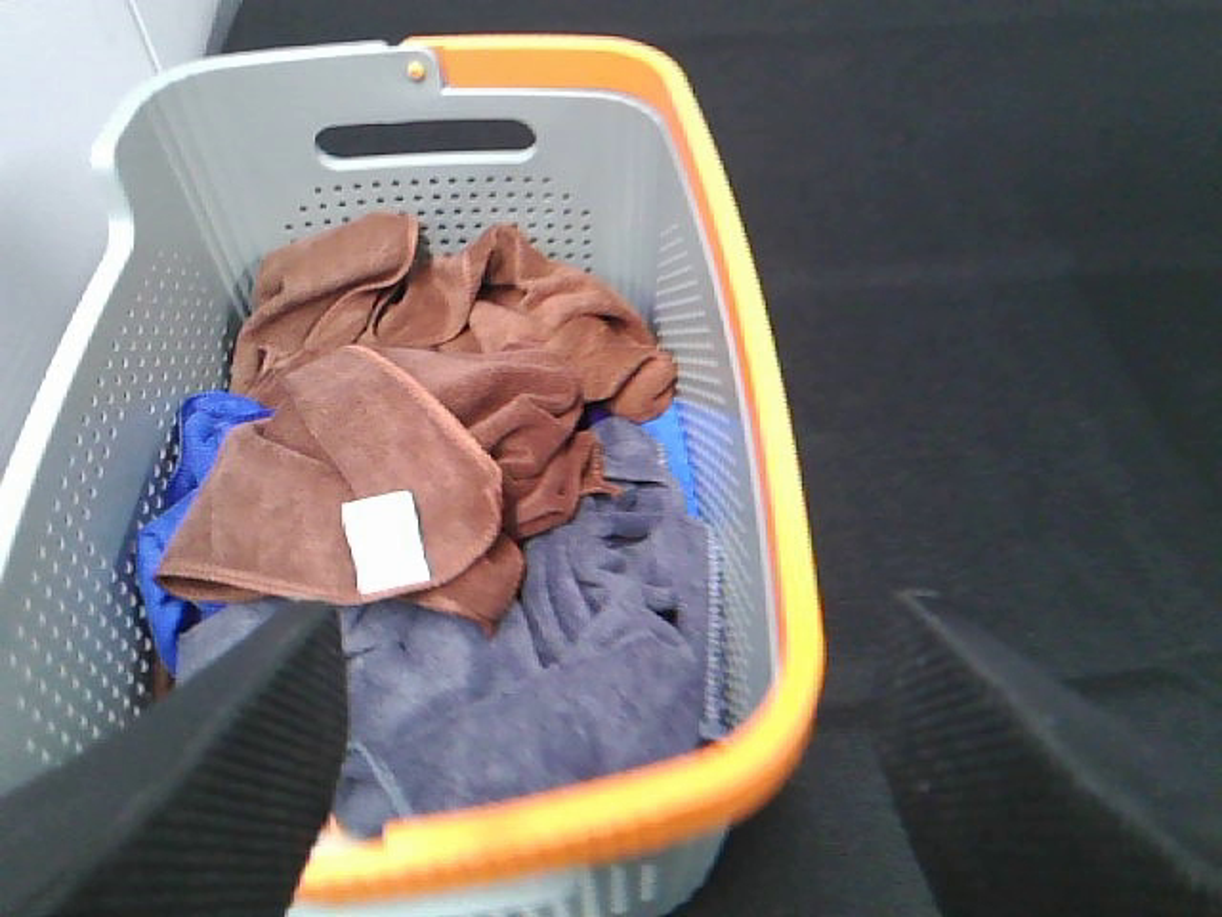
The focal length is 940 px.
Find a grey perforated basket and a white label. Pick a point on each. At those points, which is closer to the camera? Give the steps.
Grey perforated basket: pixel (218, 176), depth ≈ 49.1 cm
White label: pixel (379, 524), depth ≈ 35.8 cm
Compare the depths: 35.8 < 49.1
Closer to the camera: white label
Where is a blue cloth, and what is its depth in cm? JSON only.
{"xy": [210, 415], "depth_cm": 45.9}
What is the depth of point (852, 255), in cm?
63.9
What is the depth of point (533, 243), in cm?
54.7
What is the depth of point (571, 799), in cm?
23.2
